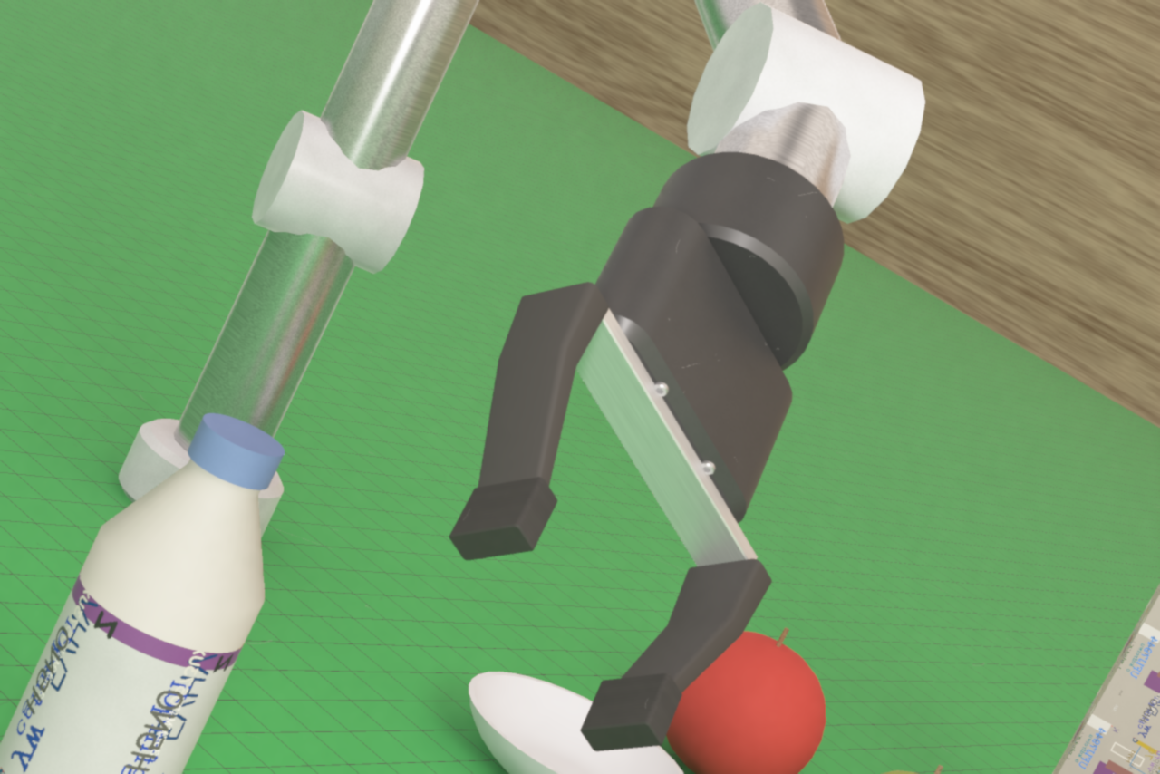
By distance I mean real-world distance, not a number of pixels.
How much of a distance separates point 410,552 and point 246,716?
328mm

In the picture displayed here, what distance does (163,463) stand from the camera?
1.21 meters

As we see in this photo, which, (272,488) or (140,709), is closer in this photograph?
(140,709)

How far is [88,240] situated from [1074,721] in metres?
0.77

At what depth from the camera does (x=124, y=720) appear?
81.3cm

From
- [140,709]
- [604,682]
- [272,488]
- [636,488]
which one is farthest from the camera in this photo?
[636,488]

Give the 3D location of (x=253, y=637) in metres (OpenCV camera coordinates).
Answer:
(-0.152, 0.117, 1.134)

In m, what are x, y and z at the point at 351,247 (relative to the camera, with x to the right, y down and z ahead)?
(-0.113, -0.069, 1.205)

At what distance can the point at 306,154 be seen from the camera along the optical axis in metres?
1.18

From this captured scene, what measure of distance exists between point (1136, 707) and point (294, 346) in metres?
0.45

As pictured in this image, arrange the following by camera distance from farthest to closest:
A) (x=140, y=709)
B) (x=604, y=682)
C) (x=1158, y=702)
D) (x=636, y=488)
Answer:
1. (x=636, y=488)
2. (x=1158, y=702)
3. (x=140, y=709)
4. (x=604, y=682)

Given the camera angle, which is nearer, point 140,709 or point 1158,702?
point 140,709

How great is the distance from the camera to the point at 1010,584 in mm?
2056

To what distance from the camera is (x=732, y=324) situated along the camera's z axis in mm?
806

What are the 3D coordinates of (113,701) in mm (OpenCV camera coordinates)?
(-156, 105, 811)

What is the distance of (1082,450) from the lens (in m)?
3.02

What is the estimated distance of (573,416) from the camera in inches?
73.82

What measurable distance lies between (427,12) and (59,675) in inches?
18.39

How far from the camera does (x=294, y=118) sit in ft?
3.99

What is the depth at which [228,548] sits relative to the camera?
81.3 cm

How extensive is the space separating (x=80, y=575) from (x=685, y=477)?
8.33 inches

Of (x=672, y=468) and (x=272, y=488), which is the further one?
(x=272, y=488)

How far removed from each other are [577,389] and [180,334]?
483mm
